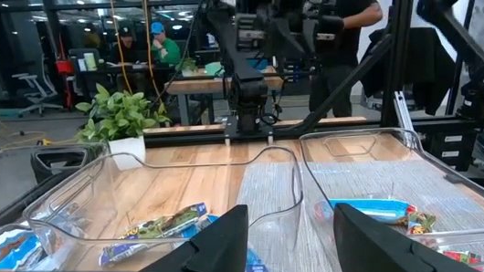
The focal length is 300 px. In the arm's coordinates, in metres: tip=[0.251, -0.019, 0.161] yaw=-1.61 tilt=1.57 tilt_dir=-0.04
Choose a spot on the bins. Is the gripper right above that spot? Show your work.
Bins: at (290, 214)
Where the gripper would land: below the image
Gap right in the image ≈ 0.017 m
Gap up in the image ≈ 0.289 m
Image right, in the arm's axes = (cos(yaw), sin(yaw)) = (cos(-1.61), sin(-1.61)) = (-0.039, -0.999)
Image up, in the arm's axes = (-sin(yaw), cos(yaw)) = (0.999, -0.039)
Move = gap right * image right + gap up * image up = 0.017 * (-0.039, -0.999) + 0.289 * (0.999, -0.039) = (0.288, -0.028) m
Goal = tip + move = (0.251, -0.019) + (0.288, -0.028) = (0.539, -0.047) m
Length of the move = sqrt(0.288^2 + (-0.028)^2) = 0.289 m
Lined up (within 0.02 m)? 0.289 >= 0.02, so no
